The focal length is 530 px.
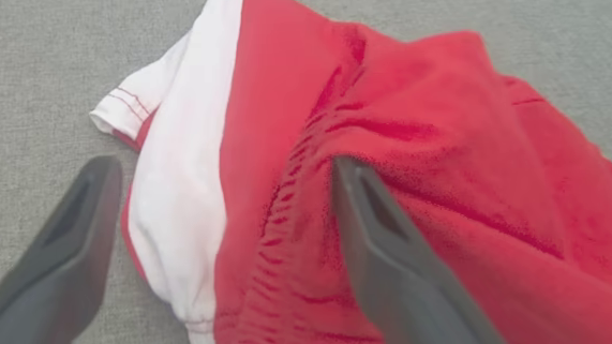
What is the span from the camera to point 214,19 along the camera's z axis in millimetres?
230

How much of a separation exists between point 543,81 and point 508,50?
0.03 metres

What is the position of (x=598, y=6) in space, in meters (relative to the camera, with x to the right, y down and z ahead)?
(0.178, -0.101, 0.336)

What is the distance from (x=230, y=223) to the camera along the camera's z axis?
6.63 inches

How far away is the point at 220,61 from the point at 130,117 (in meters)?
0.04

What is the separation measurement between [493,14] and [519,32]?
0.72 inches

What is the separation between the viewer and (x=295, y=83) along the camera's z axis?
0.20 m

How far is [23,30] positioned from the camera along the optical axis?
24.2 centimetres

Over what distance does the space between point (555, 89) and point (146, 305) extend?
8.82 inches

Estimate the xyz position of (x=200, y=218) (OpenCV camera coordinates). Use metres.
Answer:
(-0.034, 0.015, 0.171)

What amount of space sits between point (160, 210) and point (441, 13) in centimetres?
20.8

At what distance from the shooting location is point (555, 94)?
0.28 m

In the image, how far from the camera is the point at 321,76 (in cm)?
20.3

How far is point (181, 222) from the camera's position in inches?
6.67

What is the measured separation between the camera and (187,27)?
10.26 inches

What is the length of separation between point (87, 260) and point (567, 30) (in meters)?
0.31

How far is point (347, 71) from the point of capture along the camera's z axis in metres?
0.20

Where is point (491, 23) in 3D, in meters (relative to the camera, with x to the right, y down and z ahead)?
(0.103, -0.084, 0.304)
